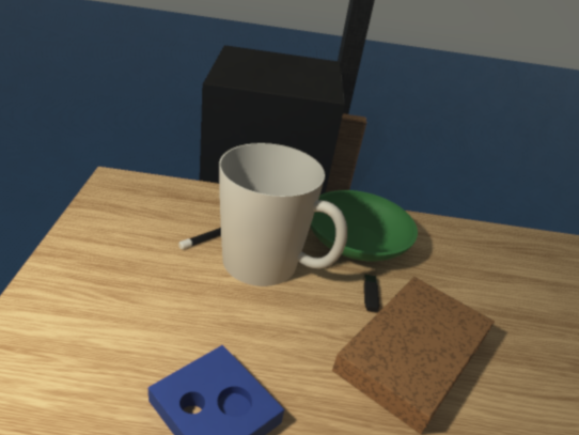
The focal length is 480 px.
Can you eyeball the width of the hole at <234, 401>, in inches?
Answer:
Approx. 1.0 in
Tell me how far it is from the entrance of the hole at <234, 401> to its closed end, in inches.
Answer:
Approx. 0.3 in
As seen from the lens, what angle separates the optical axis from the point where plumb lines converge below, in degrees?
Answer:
Approx. 56 deg
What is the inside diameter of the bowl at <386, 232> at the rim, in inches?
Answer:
Approx. 4.4 in
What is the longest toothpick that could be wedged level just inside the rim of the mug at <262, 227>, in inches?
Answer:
Approx. 3.6 in
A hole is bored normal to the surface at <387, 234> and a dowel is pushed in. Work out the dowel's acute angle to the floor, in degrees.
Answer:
Approx. 59 deg
